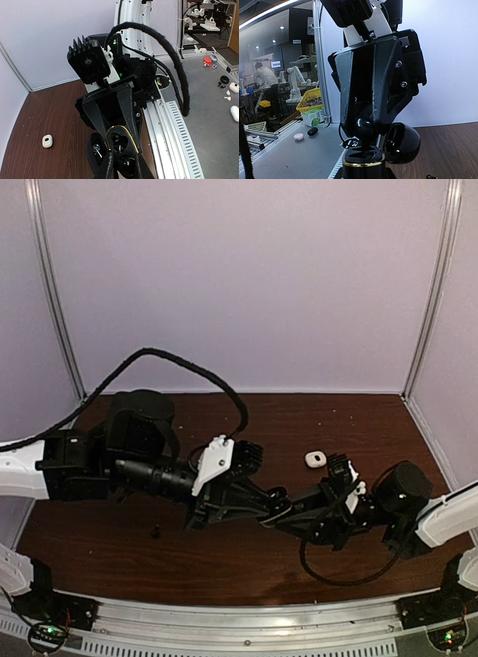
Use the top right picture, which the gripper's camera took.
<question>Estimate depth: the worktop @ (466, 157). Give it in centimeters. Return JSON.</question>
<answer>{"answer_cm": 36.8}</answer>
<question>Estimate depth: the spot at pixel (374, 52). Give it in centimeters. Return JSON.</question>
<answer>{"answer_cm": 12.4}</answer>
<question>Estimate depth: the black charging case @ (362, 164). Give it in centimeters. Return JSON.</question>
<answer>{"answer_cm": 6.1}</answer>
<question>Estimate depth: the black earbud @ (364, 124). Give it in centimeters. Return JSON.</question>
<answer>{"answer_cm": 8.7}</answer>
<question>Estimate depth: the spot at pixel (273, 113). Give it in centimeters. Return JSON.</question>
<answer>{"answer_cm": 295.0}</answer>
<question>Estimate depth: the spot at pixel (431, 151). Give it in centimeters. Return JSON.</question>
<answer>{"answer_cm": 45.3}</answer>
